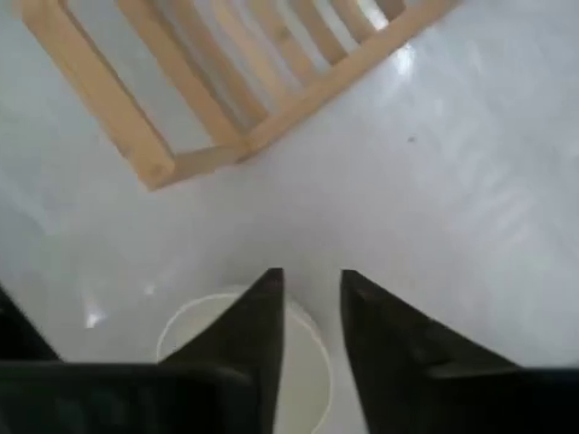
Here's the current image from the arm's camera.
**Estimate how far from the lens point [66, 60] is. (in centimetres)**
Approximately 17.6cm.

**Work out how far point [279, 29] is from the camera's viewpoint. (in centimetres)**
Approximately 31.4cm.

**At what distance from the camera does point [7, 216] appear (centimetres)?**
Approximately 39.5cm.

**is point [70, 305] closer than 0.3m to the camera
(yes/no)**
No.

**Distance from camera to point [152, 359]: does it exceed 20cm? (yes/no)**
Yes.

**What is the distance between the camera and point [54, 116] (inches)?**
Approximately 14.4in.

